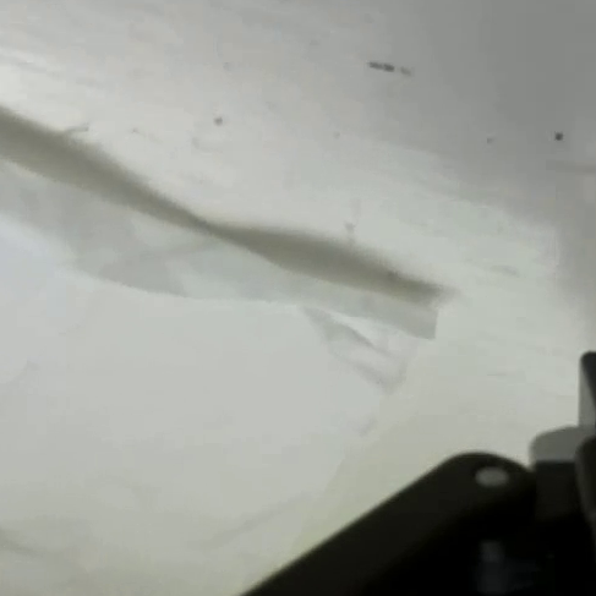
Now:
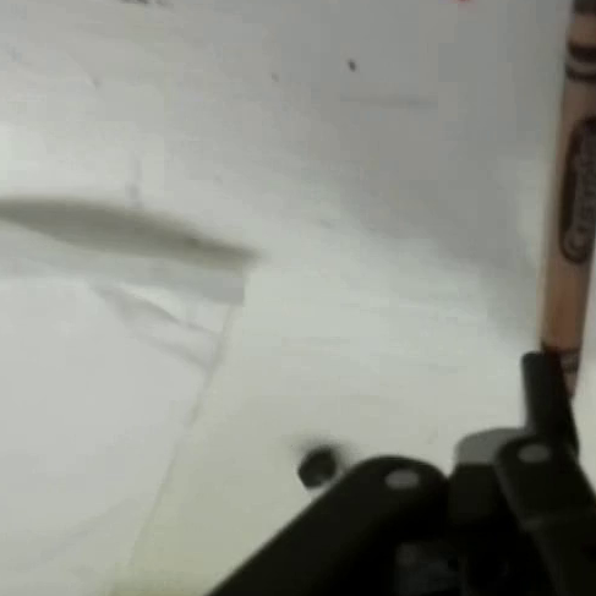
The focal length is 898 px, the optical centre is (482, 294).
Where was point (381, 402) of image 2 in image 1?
[533, 430]
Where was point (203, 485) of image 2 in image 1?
[363, 488]
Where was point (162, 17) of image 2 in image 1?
[404, 86]
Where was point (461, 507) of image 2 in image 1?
on the gripper
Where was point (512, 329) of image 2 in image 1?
out of view
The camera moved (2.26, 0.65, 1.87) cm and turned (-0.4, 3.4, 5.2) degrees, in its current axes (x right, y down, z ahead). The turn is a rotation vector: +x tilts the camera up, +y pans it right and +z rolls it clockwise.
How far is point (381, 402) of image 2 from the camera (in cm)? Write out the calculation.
Match in image 1: (533, 430)
Lens distortion: small
Without the rotation = (533, 430) rotated by (0.4, -3.4, -5.2) degrees = (491, 421)
Shift in x = 491 − 381 = 110 px
Pixels from centre = 491 − 482 = 9 px
Depth = (focal length × move right − pixels from centre × move ahead) ÷ shift = (898 × 2.26 − 9 × 1.87) ÷ 110 = (2029.48 − 16.83) ÷ 110 = 2012.65 ÷ 110 = 18.3 cm
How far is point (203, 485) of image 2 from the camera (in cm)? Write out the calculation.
Match in image 1: (363, 488)
Lens distortion: small
Without the rotation = (363, 488) rotated by (0.4, -3.4, -5.2) degrees = (327, 496)
Shift in x = 327 − 203 = 124 px
Pixels from centre = 327 − 482 = -155 px
Depth = (focal length × move right − pixels from centre × move ahead) ÷ shift = (898 × 2.26 − (-155) × 1.87) ÷ 124 = (2029.48 − (-289.85)) ÷ 124 = 2319.33 ÷ 124 = 18.7 cm
